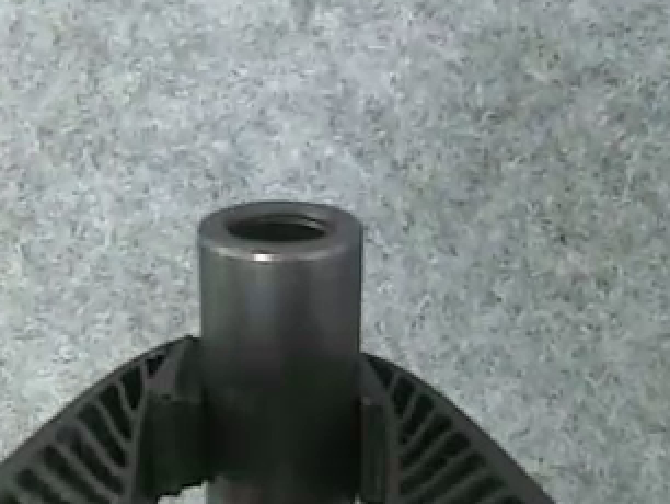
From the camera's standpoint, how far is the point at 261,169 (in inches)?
9.08

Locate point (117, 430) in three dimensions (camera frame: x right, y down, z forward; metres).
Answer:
(-0.025, 0.020, 0.113)

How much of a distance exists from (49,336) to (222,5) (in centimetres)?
8.9

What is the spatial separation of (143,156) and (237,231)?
114 mm

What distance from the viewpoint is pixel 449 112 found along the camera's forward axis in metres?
0.23

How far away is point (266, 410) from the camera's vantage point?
120 millimetres

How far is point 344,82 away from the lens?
0.23 metres

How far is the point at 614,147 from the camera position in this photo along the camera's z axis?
22.0 centimetres

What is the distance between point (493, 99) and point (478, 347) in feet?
0.19

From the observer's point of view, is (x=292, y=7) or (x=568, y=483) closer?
(x=568, y=483)

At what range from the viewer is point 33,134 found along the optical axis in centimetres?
24.0

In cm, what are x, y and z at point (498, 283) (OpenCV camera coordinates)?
(3.6, 0.7, 21.9)

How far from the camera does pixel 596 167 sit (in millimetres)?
220

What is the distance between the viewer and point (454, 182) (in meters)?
0.22

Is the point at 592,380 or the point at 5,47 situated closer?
the point at 592,380

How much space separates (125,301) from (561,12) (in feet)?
0.40

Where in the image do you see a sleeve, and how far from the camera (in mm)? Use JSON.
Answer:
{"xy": [276, 323], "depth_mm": 117}

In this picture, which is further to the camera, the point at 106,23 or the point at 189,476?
the point at 106,23
